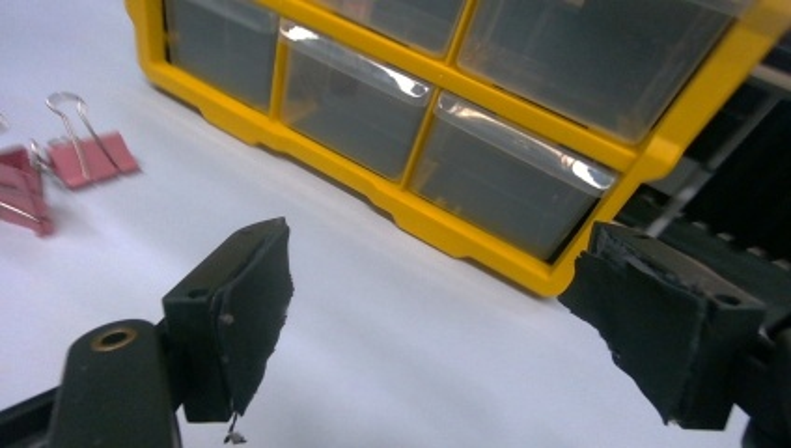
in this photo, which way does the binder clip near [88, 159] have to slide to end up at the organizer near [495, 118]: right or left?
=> right
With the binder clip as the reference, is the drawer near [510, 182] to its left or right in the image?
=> right
